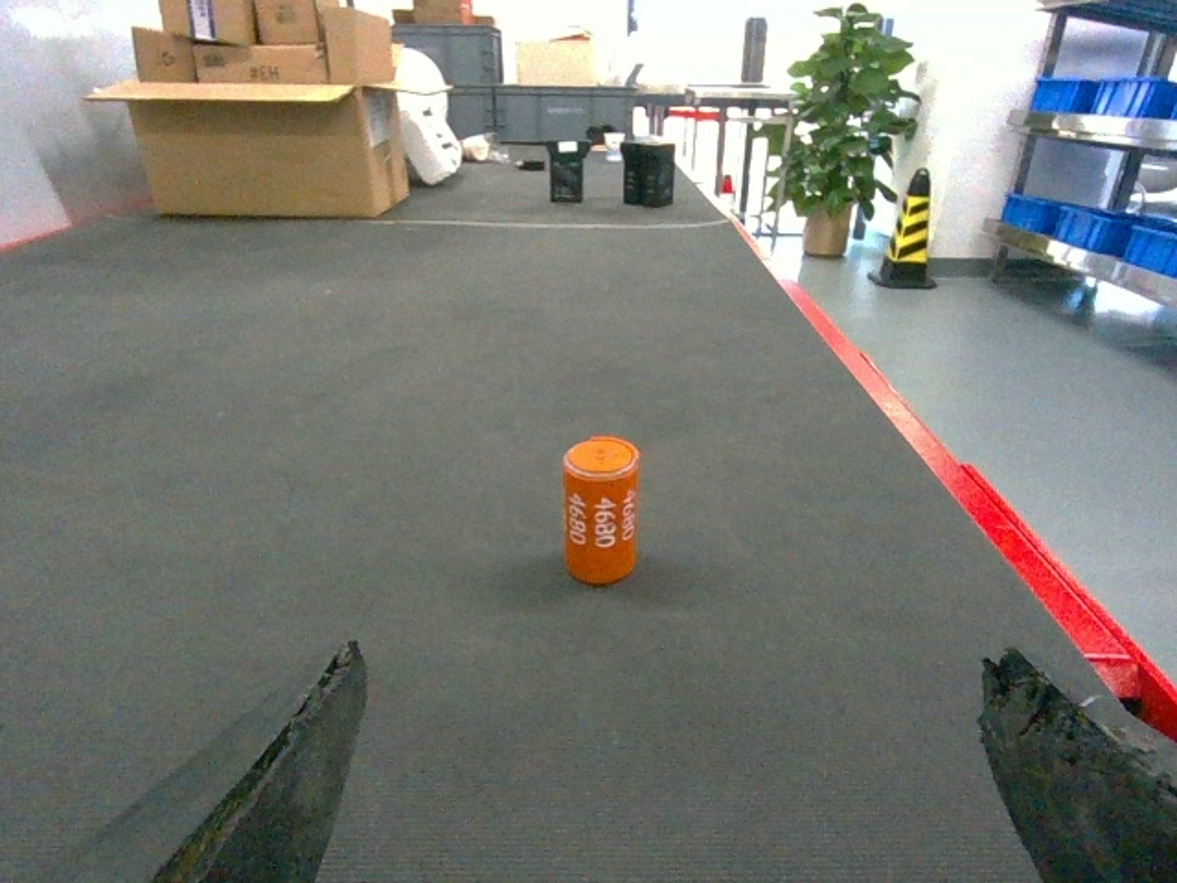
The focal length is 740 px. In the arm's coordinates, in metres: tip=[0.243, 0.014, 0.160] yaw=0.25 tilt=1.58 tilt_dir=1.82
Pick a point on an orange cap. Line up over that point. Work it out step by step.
Orange cap: pixel (602, 510)
Where the gripper would land: below the picture
Gap right in the picture ≈ -0.015 m
Gap up in the picture ≈ 0.281 m
Picture right, in the arm's axes = (cos(yaw), sin(yaw)) = (cos(0.25), sin(0.25)) = (0.969, 0.247)
Picture up, in the arm's axes = (-sin(yaw), cos(yaw)) = (-0.247, 0.969)
Move = gap right · picture right + gap up · picture up = -0.015 · (0.969, 0.247) + 0.281 · (-0.247, 0.969) = (-0.084, 0.269) m
New position = tip + move = (0.243, 0.014) + (-0.084, 0.269) = (0.159, 0.283) m
Distance to move = √((-0.084)² + 0.269²) = 0.282 m
Lined up already (within 0.02 m)? 0.282 ≥ 0.02, so no
